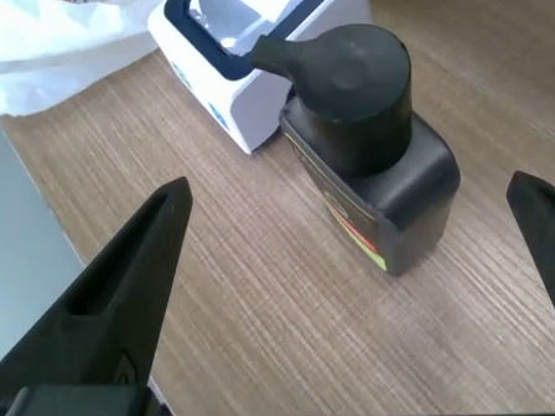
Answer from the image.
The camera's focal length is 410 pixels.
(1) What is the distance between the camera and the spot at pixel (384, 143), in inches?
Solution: approx. 4.4 inches
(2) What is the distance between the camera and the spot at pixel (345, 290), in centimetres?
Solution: approx. 22.0 centimetres
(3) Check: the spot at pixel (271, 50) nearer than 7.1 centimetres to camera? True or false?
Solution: false
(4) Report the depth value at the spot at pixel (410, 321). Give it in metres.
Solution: approx. 0.204 metres
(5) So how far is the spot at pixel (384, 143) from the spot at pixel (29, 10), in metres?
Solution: approx. 0.274 metres
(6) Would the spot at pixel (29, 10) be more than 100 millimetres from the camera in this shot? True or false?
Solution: true
